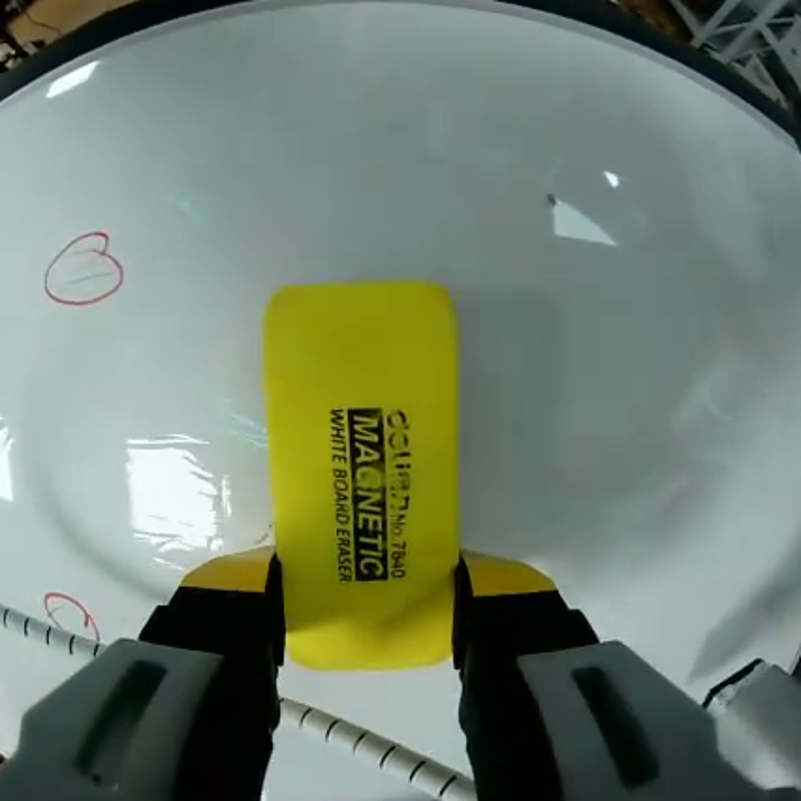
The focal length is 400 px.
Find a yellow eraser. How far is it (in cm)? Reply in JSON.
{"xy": [361, 356], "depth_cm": 9.0}
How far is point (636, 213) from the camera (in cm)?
12.4
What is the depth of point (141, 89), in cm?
12.8
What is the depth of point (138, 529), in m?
0.122
